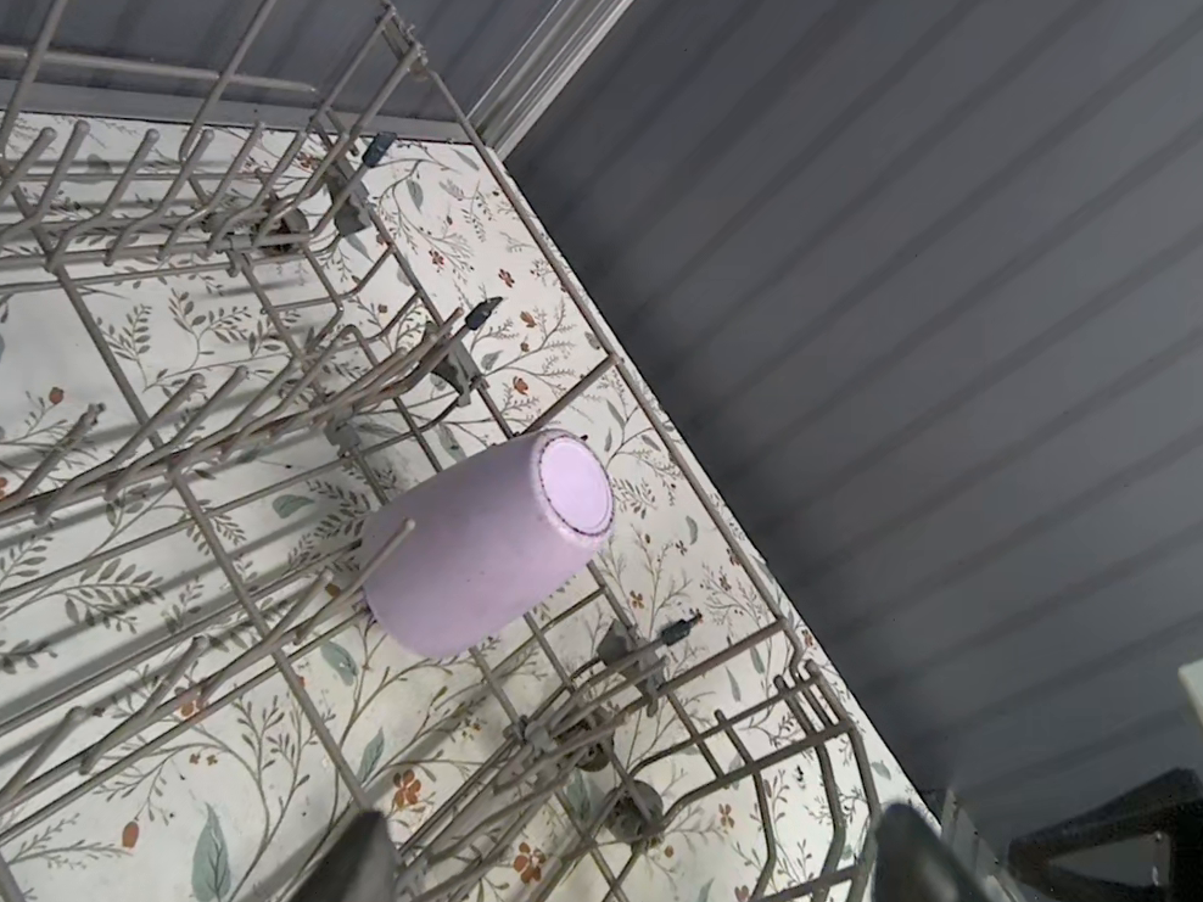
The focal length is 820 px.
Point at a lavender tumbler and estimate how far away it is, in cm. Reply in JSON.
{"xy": [514, 514], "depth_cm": 33.9}
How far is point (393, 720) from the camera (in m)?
0.400
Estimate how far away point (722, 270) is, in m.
0.750
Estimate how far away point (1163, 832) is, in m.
0.319
